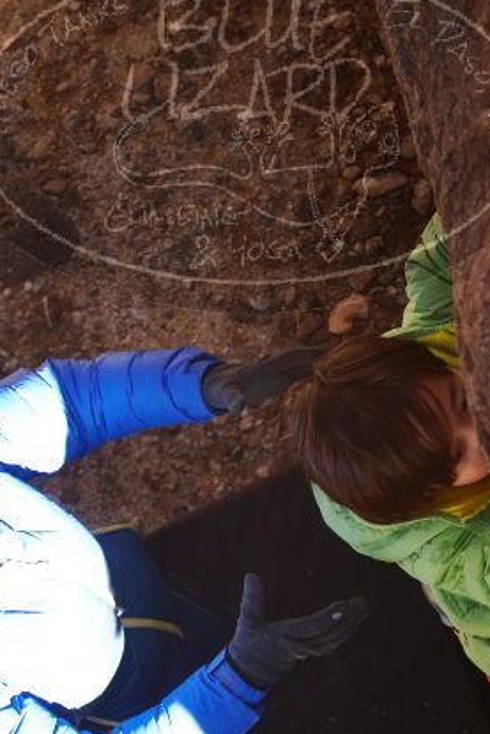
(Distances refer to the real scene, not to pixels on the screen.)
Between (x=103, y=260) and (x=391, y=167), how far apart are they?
3.41 feet

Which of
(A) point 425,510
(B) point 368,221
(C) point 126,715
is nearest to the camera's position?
(A) point 425,510

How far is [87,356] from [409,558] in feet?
6.09

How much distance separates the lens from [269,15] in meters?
3.58

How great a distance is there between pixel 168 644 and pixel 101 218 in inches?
63.5

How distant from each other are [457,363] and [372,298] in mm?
1324

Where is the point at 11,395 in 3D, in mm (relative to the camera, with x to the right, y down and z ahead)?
(-558, 69, 2602)

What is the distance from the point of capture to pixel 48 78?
13.1ft

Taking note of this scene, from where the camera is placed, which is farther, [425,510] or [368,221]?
[368,221]

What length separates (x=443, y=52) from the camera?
2.01 meters

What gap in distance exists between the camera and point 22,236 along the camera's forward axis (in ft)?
12.8

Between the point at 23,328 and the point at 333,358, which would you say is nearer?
the point at 333,358

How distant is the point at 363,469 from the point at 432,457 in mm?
125

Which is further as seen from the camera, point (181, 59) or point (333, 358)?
point (181, 59)

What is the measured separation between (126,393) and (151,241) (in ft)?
3.84

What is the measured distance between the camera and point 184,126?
374cm

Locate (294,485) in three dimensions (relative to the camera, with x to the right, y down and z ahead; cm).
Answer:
(15, 36, 327)

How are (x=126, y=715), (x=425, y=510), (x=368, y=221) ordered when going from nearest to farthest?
1. (x=425, y=510)
2. (x=126, y=715)
3. (x=368, y=221)

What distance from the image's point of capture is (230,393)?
2.59 meters

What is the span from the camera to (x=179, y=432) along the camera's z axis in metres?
3.54

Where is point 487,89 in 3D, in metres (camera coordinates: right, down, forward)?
(0.40, -0.46, 1.85)

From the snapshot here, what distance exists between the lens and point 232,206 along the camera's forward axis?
3.62 meters

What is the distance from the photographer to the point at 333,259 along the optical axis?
3.42 m
